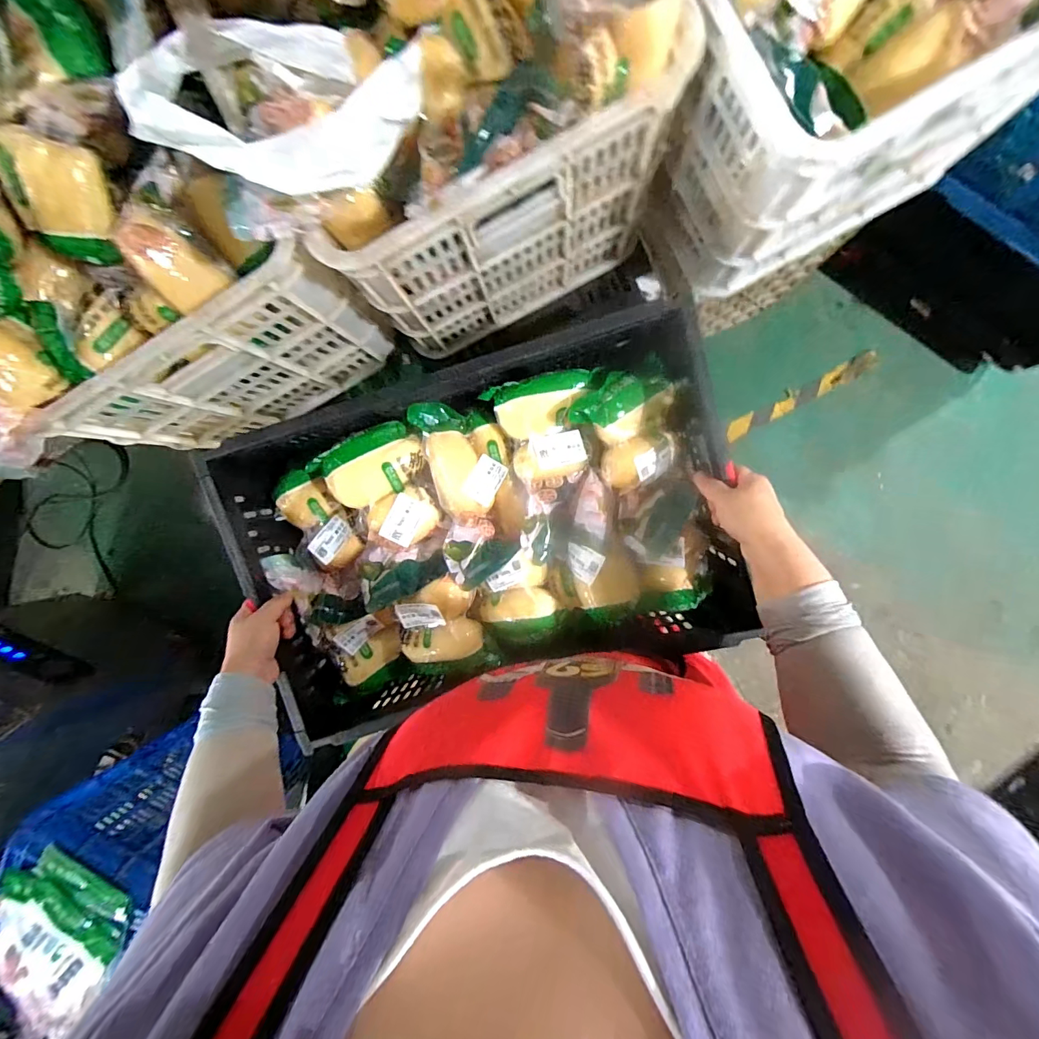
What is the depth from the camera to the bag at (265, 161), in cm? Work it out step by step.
Opposite edges: (115, 77), (406, 131)
Real size across the line of sight ≈ 27.2 cm
Apparent size = √((406 - 115)² + (131 - 77)²) = 296 px
Focal length ≈ 450 px
Depth = focal length × real size / apparent size = 450 × 27.2 / 296 = 41.4 cm
